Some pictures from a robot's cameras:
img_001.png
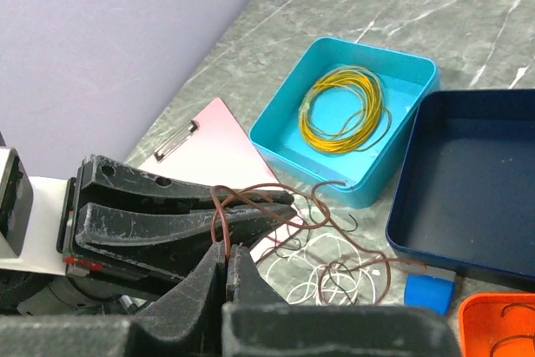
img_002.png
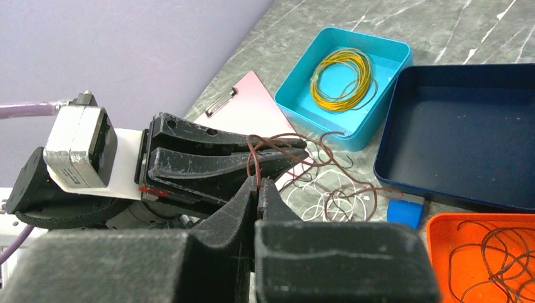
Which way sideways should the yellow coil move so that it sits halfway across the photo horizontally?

left

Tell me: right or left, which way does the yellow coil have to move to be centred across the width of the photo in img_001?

left

